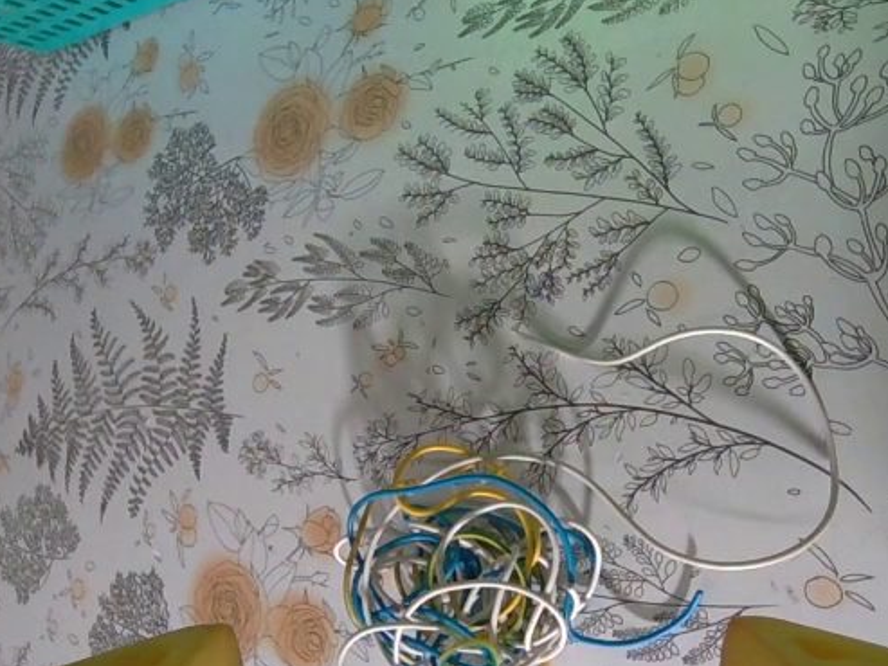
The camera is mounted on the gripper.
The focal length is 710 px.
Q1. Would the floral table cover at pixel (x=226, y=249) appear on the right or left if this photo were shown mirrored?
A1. Right.

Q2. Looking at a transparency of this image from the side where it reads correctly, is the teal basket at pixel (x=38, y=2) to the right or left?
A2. Left.

